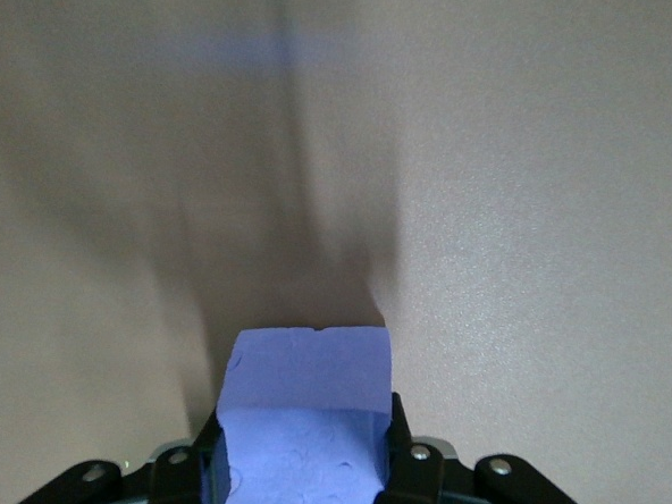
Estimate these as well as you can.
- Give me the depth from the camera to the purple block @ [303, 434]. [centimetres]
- 12.7 centimetres
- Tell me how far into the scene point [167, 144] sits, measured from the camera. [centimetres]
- 16.7 centimetres
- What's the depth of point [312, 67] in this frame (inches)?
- 6.3 inches
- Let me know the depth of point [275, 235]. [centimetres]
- 17.4 centimetres
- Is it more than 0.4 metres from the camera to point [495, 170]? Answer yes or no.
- No
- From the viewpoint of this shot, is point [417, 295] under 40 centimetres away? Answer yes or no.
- Yes
